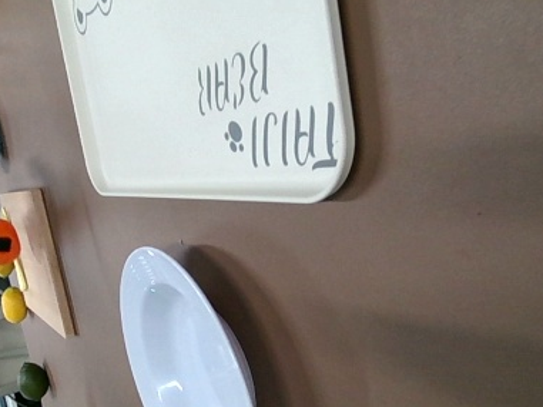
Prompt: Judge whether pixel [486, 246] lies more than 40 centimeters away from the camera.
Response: No

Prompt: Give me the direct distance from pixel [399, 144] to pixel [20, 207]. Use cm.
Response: About 82.9 centimeters apart.

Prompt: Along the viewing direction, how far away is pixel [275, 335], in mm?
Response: It's 356 millimeters away.

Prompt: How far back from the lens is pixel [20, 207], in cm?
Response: Somewhere near 91.4 centimeters.

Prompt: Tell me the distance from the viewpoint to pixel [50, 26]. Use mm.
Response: It's 609 millimeters away.

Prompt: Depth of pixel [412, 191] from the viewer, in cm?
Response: About 24.3 centimeters from the camera.

